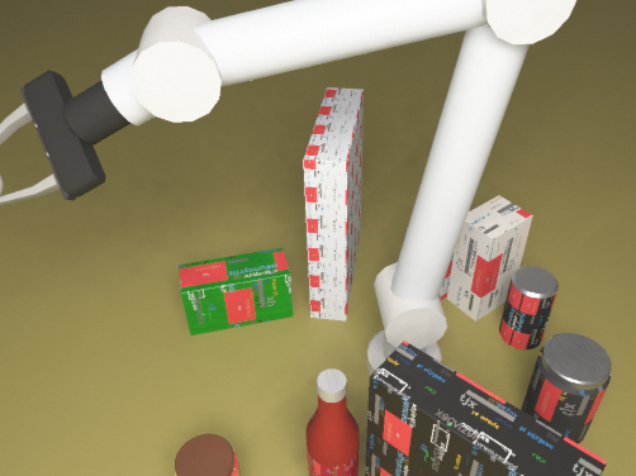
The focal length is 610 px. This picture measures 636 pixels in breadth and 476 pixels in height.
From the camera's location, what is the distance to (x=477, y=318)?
0.988 m

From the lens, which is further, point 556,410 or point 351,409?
point 351,409

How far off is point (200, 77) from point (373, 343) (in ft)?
1.646

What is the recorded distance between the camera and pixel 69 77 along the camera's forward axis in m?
1.719

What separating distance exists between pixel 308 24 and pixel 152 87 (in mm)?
157

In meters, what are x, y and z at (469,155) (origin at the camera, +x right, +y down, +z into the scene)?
(0.162, -0.089, 0.654)

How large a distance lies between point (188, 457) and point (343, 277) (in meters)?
0.356

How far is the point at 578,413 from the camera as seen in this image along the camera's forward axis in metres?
0.763

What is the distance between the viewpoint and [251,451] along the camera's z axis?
82.9 centimetres

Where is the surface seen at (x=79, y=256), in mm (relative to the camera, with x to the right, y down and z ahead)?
(-441, 34, 1140)

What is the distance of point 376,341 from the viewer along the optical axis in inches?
36.35

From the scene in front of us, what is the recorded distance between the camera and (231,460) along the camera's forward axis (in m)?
0.698

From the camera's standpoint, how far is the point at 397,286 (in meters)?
0.801

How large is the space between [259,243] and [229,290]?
8.87 inches

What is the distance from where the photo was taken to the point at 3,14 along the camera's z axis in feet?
6.930

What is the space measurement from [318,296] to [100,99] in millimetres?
488

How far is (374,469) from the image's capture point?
2.270 ft

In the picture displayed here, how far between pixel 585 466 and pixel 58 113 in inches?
23.32

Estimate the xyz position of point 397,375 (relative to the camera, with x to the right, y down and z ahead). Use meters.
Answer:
(0.077, 0.133, 0.596)
